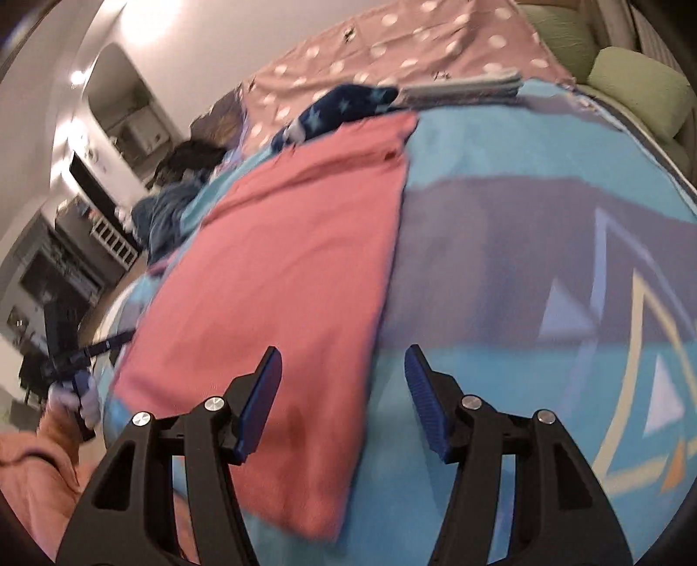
Prompt: How far is pixel column 400, row 121 from me, looking through this camera in centimeters? Answer in a sentence.
Response: Relative to the camera, pixel column 400, row 121 sits at a depth of 36.2 centimeters.

Prompt: How far is pixel column 521, row 152 from me, looking through this camera in centimeters? Answer in a sentence.
Response: Relative to the camera, pixel column 521, row 152 sits at a depth of 21.3 centimeters.

Prompt: How far is pixel column 554, row 288 from me, looking through this camera in centimeters? Answer in a sentence.
Response: Relative to the camera, pixel column 554, row 288 sits at a depth of 12.1 centimeters.

Prompt: How far is pixel column 169, row 153 from me, looking through this camera in centimeters? Answer in a sentence.
Response: Relative to the camera, pixel column 169, row 153 sits at a depth of 116.5 centimeters.

